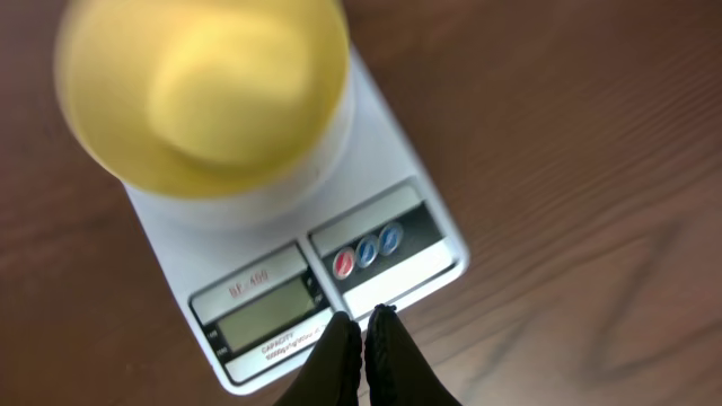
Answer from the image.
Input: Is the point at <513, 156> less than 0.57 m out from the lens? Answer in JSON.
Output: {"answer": true}
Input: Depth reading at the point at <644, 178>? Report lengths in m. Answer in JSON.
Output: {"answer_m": 0.227}
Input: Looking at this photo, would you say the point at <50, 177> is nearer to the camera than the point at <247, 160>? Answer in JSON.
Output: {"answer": false}
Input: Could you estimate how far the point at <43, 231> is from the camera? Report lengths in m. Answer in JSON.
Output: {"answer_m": 0.225}
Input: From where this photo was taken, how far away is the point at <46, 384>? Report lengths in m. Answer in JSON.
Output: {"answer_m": 0.212}
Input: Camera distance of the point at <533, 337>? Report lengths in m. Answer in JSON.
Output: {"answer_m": 0.214}
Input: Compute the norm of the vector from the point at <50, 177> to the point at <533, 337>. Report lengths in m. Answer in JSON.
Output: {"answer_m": 0.313}
